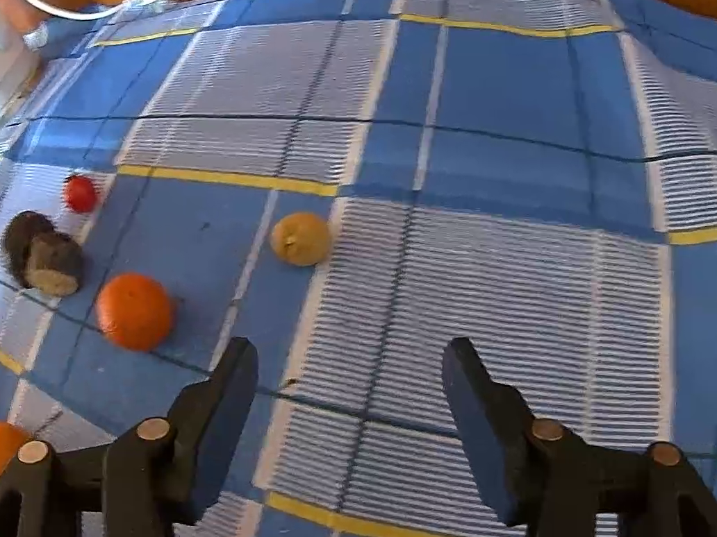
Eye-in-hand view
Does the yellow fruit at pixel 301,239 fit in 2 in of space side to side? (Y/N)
Y
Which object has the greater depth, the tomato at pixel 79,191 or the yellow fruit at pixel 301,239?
The tomato lies farther out.
